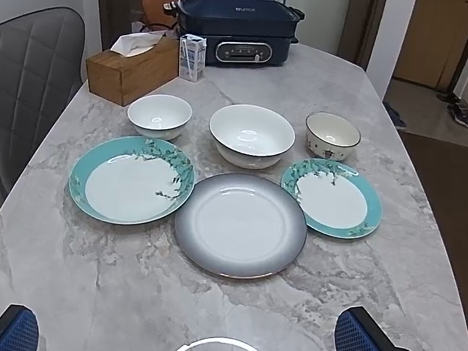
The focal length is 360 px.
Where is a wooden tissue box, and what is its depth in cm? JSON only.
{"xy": [120, 79], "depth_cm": 73.7}
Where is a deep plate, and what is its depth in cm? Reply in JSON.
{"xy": [237, 226], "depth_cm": 57.4}
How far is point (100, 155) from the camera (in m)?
0.654
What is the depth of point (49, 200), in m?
0.598
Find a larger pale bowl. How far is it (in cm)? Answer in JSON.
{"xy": [254, 137], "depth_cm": 72.9}
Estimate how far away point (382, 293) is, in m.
0.494
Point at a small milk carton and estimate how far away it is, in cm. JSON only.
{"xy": [192, 62], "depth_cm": 82.9}
